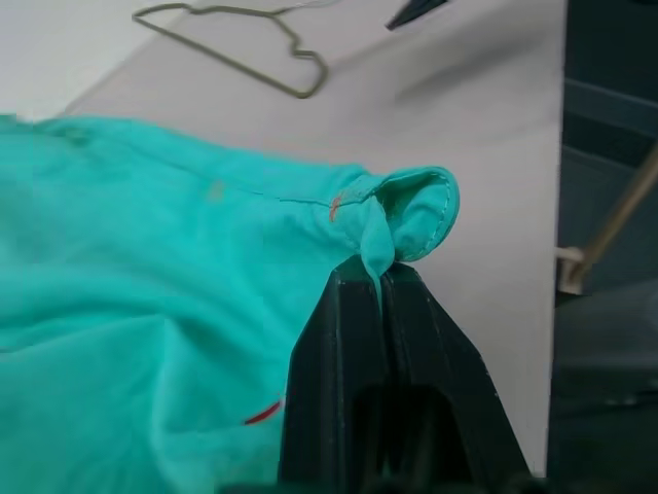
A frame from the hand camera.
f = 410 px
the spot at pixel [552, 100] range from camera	27.5 cm
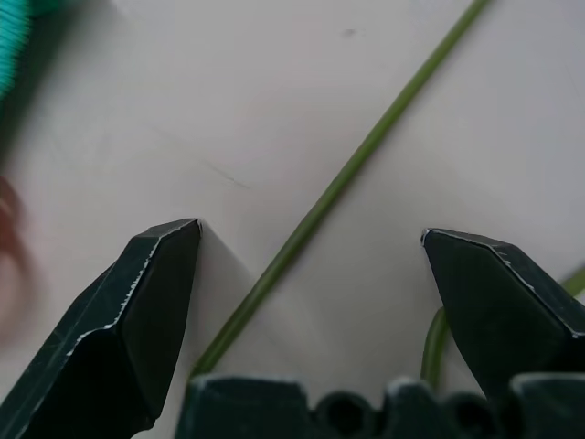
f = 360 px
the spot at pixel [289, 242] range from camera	10.0 cm
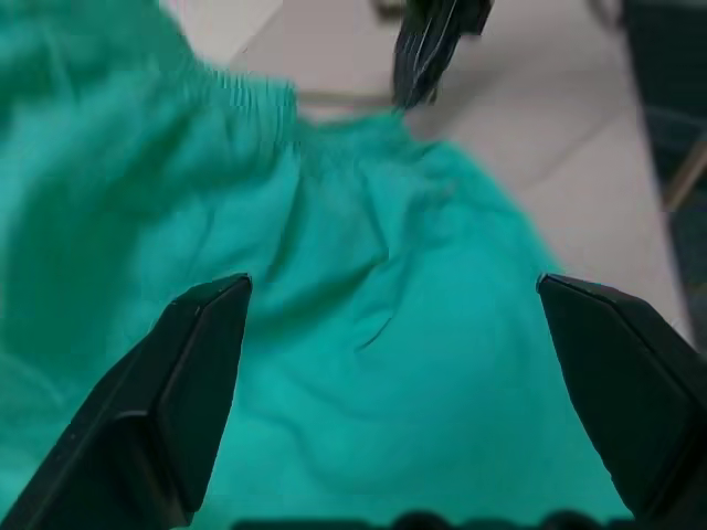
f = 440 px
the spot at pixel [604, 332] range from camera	7.9 cm
